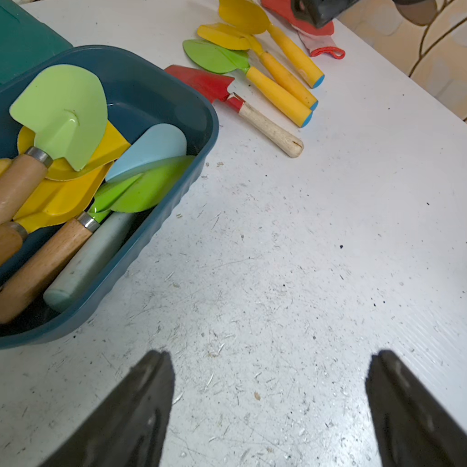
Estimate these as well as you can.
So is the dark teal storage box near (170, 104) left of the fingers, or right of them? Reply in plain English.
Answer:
Left, that's it.
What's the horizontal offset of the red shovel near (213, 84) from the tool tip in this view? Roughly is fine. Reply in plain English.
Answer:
Best guess: 3 inches left.
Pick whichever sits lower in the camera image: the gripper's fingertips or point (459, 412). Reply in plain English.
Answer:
Point (459, 412) is lower in the camera image.
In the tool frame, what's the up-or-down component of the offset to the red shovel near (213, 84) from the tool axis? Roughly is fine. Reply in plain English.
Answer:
Jog 1 inch up.
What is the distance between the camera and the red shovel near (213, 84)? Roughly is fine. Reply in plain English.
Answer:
Roughly 15 inches.
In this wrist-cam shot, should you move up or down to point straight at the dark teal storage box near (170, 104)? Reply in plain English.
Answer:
In the picture, up.
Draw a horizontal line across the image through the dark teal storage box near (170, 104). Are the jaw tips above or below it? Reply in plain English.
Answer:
The jaw tips appear below the dark teal storage box near (170, 104) in the image.
